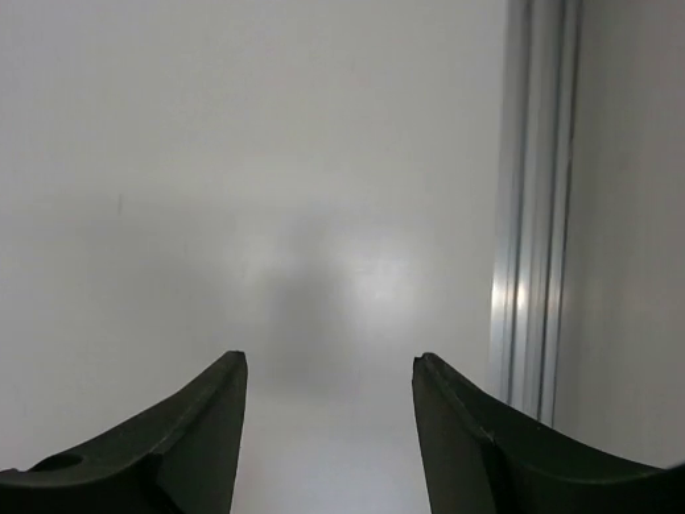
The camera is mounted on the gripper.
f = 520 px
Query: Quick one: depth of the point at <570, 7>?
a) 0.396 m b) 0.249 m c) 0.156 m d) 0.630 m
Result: a)
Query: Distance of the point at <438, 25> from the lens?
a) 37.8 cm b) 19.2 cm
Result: a)
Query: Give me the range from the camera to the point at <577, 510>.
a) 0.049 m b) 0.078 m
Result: a)
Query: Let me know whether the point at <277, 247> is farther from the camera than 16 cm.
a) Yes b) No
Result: a)
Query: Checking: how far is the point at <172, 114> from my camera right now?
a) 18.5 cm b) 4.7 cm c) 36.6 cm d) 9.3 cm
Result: c)
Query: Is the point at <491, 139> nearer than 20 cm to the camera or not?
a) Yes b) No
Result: b)
